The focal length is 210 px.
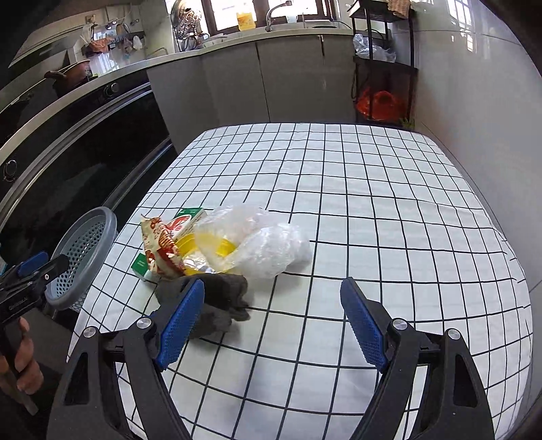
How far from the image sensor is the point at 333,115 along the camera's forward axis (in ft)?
3.44

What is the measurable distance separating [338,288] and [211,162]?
1.218ft

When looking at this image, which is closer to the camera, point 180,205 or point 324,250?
point 324,250

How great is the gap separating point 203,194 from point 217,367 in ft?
0.93

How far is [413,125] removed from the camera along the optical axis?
645mm

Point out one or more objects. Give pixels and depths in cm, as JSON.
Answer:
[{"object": "dark cloth", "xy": [220, 294], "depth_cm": 17.9}, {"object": "bag", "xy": [268, 247], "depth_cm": 19.4}]

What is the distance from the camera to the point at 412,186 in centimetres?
29.2

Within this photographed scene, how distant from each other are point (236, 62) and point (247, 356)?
1323mm

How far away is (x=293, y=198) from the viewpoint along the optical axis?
31.0 centimetres

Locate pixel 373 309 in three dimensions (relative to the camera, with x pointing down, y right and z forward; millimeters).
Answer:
(36, 46, 82)

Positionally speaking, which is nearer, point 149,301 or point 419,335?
point 419,335

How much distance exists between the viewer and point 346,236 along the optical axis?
0.25 meters

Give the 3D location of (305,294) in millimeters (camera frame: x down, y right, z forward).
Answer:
(66, 35, 209)

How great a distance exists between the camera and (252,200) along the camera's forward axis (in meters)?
0.32

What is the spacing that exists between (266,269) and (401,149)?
1.332 ft

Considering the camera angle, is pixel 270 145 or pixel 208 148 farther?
pixel 208 148

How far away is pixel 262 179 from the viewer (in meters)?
0.35

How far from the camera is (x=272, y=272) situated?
0.19 m
